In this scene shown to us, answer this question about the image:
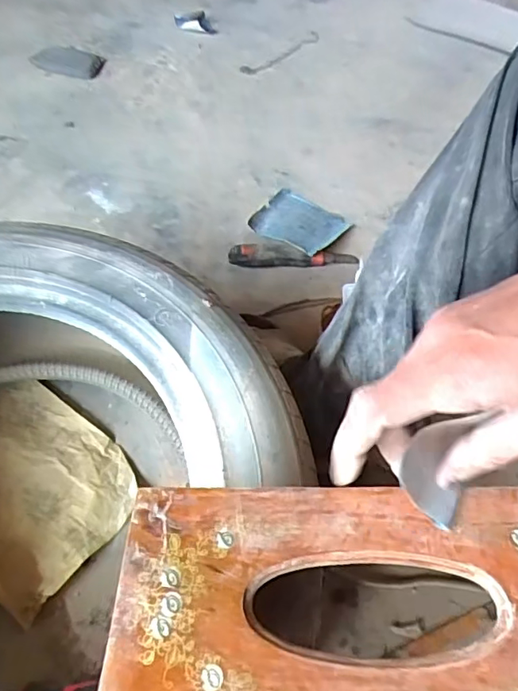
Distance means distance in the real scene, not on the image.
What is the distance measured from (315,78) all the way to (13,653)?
1096 millimetres

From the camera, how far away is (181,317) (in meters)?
0.48

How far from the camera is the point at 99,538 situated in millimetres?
570

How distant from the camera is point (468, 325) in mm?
231

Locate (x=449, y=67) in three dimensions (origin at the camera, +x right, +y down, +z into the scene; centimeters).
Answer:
(41.9, -61.3, 115.3)

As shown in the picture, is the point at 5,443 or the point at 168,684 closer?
the point at 168,684

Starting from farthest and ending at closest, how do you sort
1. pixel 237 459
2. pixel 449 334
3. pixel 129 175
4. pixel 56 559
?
pixel 129 175 > pixel 56 559 > pixel 237 459 > pixel 449 334

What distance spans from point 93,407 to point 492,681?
1.728 ft

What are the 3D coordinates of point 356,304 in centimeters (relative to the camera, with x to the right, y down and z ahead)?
(9.9, -4.2, 53.4)

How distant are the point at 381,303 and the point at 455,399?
305 millimetres

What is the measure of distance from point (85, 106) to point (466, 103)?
0.74 metres

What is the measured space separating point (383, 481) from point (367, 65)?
1.06 metres

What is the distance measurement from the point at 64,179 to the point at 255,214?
12.71 inches

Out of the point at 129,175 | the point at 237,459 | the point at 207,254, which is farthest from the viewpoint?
the point at 129,175

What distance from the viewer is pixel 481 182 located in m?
0.43

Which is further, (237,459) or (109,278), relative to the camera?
(109,278)

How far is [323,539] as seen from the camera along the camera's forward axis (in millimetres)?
279

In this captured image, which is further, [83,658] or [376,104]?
[376,104]

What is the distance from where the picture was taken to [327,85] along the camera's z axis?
107.2cm

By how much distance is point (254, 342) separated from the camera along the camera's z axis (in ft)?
1.57

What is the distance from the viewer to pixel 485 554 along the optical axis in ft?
0.87

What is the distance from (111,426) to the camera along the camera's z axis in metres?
0.64

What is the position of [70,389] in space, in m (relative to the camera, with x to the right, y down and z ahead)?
(-0.240, 0.056, 0.665)
